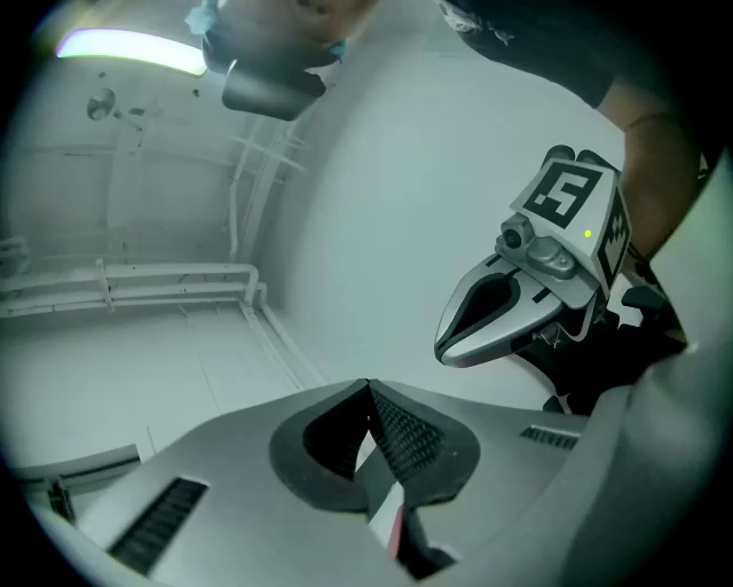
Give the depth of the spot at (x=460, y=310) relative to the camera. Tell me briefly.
It's roughly 0.13 metres from the lens.

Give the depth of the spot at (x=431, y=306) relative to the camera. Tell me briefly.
It's roughly 1.16 metres from the lens.

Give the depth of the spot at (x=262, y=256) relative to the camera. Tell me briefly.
It's roughly 2.14 metres from the lens.

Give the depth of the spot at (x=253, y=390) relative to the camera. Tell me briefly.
It's roughly 1.04 metres from the lens.

